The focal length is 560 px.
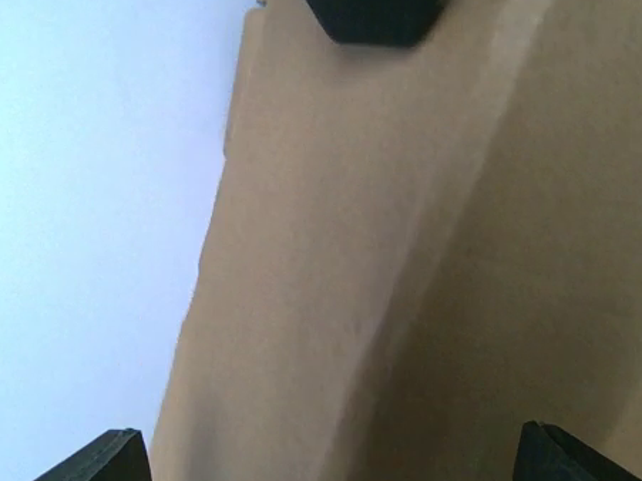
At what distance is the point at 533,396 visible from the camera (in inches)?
3.81

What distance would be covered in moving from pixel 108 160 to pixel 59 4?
0.141 meters

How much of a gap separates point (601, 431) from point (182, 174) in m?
0.528

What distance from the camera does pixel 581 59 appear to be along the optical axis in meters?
0.073

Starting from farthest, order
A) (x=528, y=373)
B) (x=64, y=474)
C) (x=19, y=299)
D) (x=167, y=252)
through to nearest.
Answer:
(x=167, y=252) > (x=19, y=299) > (x=528, y=373) > (x=64, y=474)

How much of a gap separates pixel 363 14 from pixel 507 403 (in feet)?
0.221

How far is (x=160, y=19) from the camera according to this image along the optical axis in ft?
1.827

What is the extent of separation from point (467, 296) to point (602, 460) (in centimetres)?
2.8

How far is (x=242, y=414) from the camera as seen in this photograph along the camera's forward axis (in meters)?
0.108

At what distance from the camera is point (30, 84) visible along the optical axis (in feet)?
1.626

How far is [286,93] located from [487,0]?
0.151 feet

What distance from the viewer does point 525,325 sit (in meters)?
0.089

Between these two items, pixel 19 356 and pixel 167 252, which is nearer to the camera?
pixel 19 356

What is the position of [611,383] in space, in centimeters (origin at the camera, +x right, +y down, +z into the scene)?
(5.5, 2.7, 10.3)

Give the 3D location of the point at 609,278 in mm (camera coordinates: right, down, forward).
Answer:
(48, 6, 91)

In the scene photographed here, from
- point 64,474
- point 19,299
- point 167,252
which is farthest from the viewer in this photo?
point 167,252

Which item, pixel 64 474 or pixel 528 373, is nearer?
pixel 64 474

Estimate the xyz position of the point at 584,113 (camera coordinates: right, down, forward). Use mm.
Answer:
(36, -18, 77)

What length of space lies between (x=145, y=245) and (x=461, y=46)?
0.535 m

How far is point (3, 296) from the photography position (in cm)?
49.9

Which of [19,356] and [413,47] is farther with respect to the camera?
[19,356]

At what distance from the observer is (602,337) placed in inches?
3.82

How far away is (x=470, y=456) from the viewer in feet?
0.321
